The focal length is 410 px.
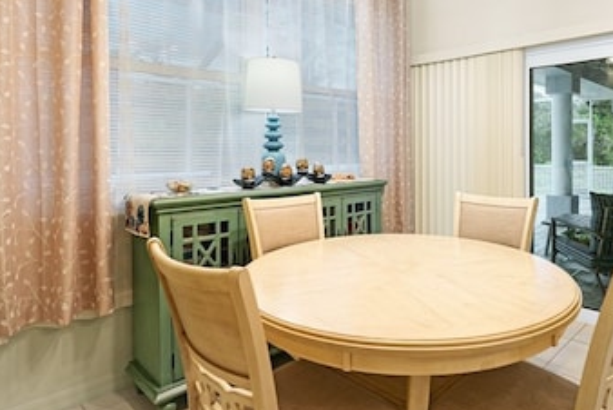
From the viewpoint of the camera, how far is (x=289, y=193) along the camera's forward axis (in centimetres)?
235

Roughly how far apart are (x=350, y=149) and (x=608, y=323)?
242cm

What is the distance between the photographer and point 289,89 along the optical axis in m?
2.21

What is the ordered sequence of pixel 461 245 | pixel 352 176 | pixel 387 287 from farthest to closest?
pixel 352 176 > pixel 461 245 > pixel 387 287

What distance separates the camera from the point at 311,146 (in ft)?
9.54

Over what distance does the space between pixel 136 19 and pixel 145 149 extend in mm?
656

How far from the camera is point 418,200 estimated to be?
3564 mm

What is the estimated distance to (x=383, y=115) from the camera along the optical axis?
316 centimetres

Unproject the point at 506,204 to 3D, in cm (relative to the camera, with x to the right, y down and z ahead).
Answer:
(104, -1, 199)

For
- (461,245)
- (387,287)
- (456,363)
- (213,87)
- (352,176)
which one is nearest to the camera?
(456,363)

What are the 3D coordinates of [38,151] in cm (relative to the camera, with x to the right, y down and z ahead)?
(-109, -25, 191)

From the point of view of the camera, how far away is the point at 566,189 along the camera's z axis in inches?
109

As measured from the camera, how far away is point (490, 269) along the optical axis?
1.46 meters

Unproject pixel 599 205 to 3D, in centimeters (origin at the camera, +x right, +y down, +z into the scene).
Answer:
(202, 1, 257)

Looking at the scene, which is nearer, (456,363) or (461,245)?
(456,363)

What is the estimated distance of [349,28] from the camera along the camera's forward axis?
9.66ft

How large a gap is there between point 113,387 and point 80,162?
1109 millimetres

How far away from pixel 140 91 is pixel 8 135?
0.60 meters

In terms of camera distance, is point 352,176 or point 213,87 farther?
point 352,176

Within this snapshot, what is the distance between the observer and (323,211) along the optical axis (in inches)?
99.3

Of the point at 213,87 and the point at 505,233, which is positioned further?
the point at 213,87

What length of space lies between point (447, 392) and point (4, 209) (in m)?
1.76

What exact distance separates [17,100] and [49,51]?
249 millimetres
